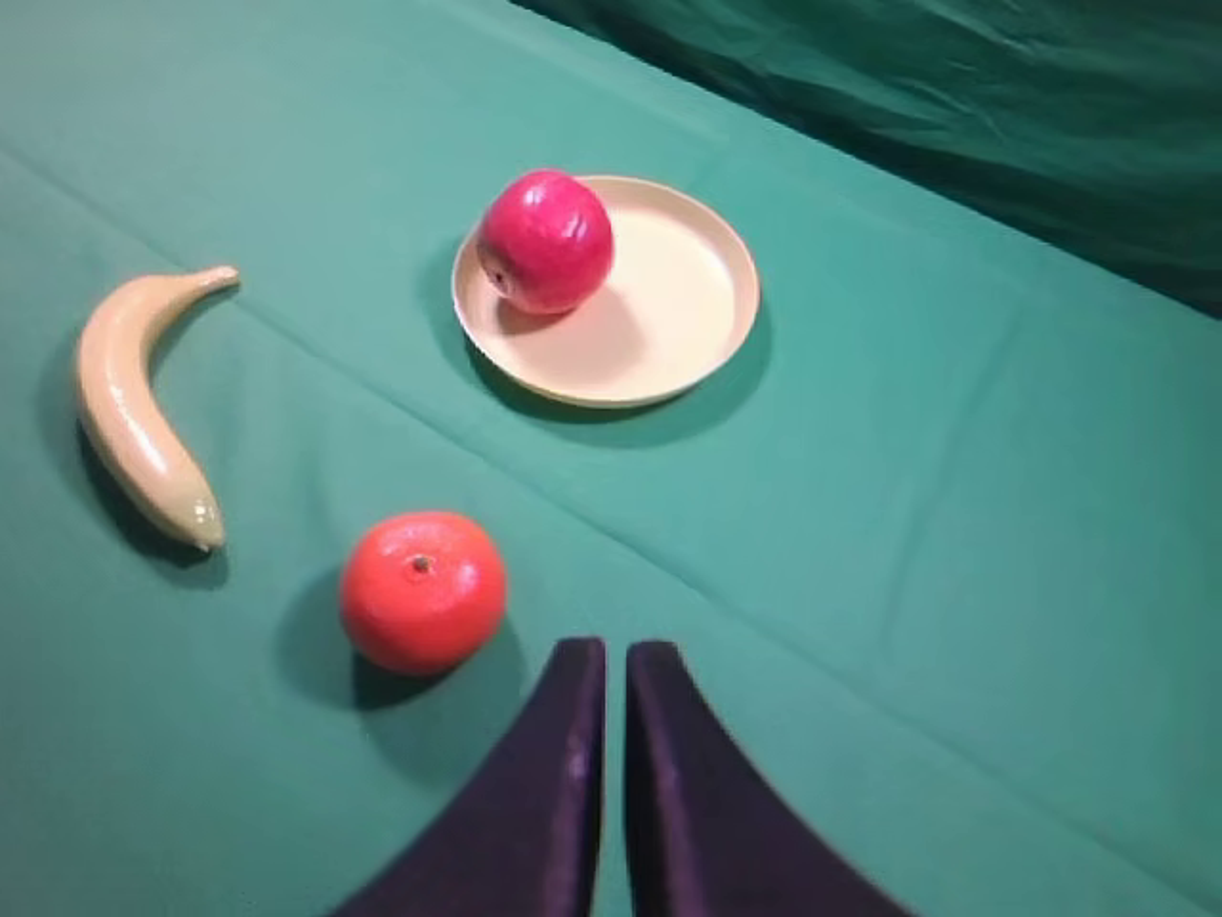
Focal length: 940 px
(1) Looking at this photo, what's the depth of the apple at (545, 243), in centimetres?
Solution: 49.8 cm.
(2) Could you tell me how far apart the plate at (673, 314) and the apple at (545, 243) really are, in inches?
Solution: 4.3 in.
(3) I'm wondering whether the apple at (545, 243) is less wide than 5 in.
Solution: Yep.
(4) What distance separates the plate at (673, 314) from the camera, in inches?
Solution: 22.6 in.
